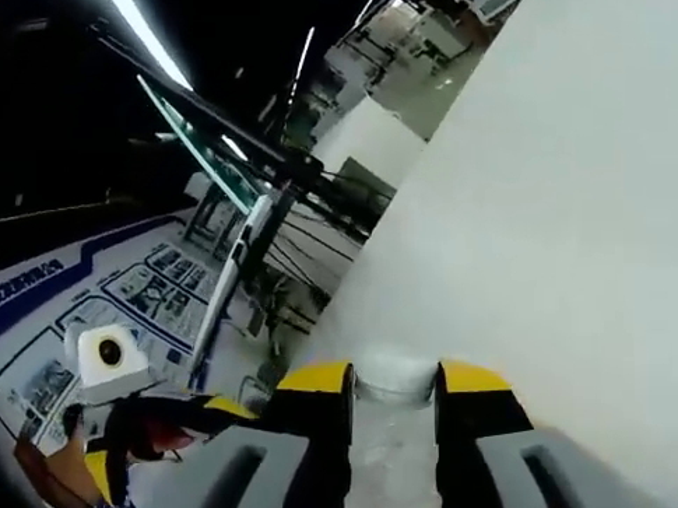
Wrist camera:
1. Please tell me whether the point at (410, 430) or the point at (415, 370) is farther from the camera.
the point at (410, 430)
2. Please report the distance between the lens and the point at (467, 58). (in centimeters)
270.9cm
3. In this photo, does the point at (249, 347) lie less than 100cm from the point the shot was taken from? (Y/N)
N
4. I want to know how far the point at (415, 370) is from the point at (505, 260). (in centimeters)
11.4cm
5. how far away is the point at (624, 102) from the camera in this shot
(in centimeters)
11.3cm
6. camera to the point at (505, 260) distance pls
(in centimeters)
17.5cm
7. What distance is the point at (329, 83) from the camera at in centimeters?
459.0cm
